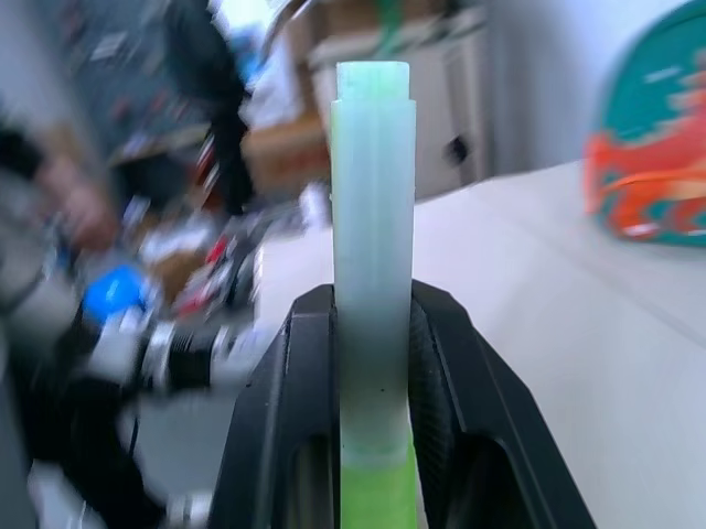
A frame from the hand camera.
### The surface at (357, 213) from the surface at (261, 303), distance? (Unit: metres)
0.524 metres

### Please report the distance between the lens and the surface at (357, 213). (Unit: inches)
3.2 inches

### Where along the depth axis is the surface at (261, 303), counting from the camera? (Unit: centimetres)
58.7 centimetres

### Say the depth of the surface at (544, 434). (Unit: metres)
0.061 metres

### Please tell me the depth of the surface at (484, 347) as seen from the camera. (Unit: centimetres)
7.2 centimetres

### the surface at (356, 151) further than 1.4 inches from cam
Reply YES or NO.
YES

